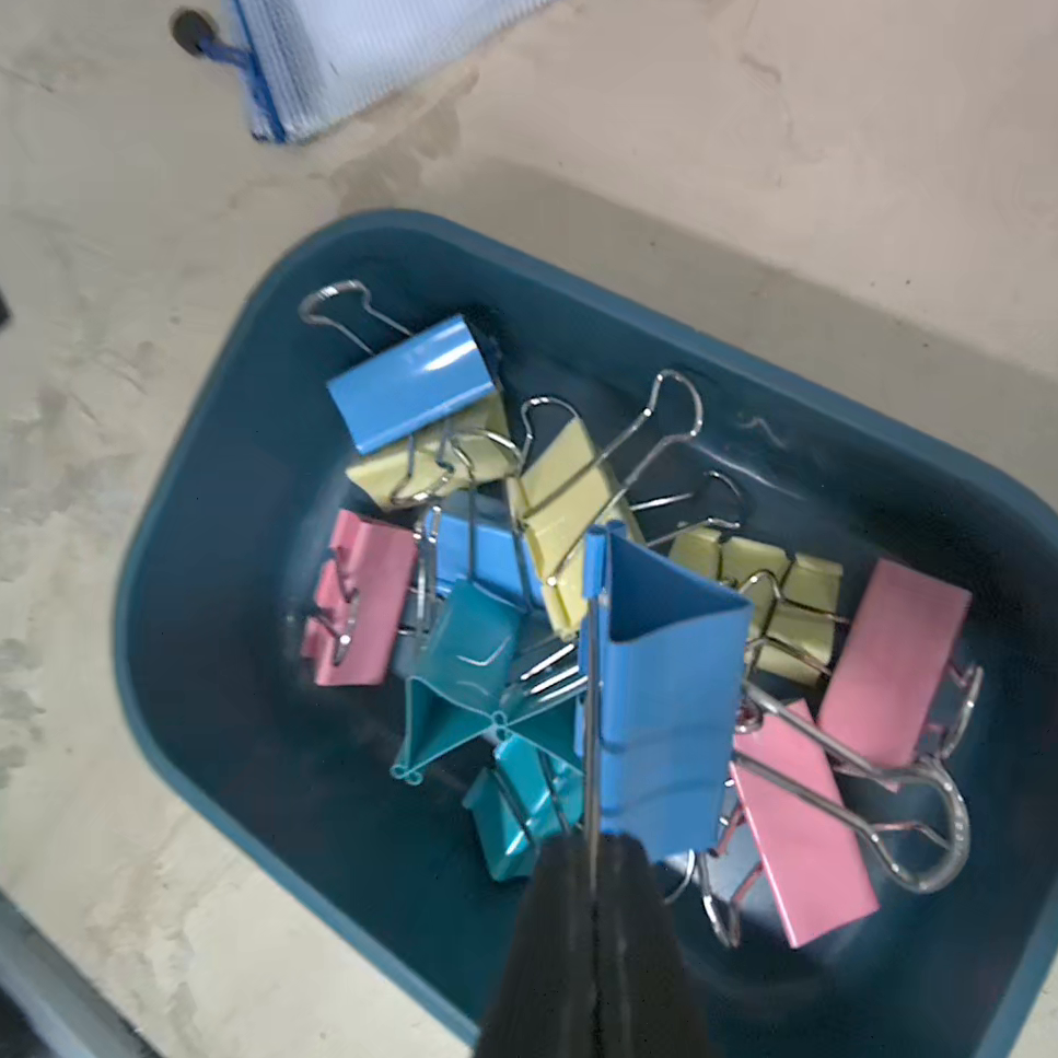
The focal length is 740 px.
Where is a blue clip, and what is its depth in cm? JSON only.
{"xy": [527, 788], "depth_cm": 21.6}
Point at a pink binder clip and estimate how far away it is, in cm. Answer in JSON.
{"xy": [812, 857], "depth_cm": 19.5}
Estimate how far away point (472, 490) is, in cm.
24.3
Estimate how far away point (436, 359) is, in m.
0.235
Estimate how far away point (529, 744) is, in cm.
21.8
